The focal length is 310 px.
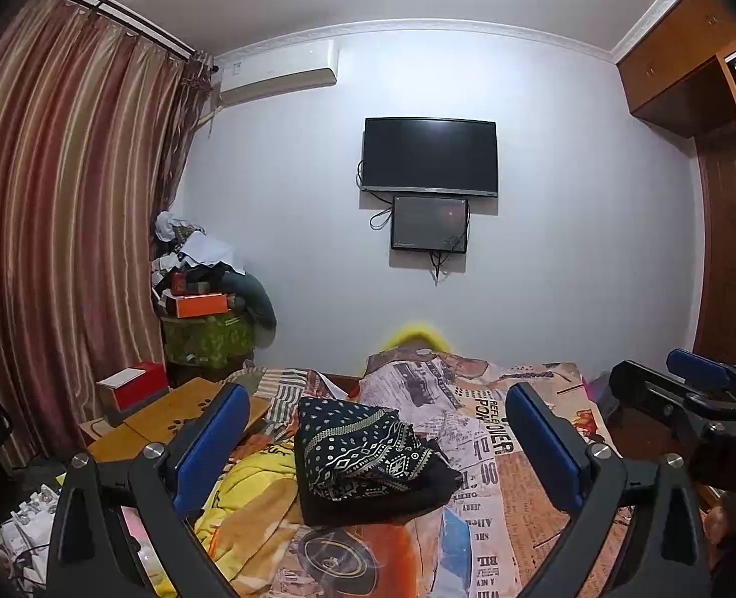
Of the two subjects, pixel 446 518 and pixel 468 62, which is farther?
pixel 468 62

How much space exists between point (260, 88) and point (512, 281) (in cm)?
196.5

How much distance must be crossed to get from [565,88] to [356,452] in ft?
7.052

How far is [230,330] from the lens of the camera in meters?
1.544

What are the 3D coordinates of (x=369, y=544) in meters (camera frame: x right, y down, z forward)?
(-0.002, 0.384, 0.367)

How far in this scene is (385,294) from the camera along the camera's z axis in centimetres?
167.3

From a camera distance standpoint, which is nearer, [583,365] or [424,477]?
[424,477]

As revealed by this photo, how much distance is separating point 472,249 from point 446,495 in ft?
4.375

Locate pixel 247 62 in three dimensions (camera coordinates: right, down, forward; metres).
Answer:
(-0.821, -1.580, 1.488)

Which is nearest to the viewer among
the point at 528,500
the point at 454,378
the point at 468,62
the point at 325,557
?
the point at 325,557

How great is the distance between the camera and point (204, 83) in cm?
157.2

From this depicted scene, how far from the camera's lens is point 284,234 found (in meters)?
1.726

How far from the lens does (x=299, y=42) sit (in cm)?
148.5

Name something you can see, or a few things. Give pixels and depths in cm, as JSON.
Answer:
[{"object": "bed", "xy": [497, 476], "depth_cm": 45.6}]

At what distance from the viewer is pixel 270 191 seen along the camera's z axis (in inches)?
67.27

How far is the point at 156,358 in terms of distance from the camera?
4.629 feet

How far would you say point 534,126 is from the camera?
1367 mm

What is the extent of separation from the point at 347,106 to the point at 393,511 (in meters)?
1.871
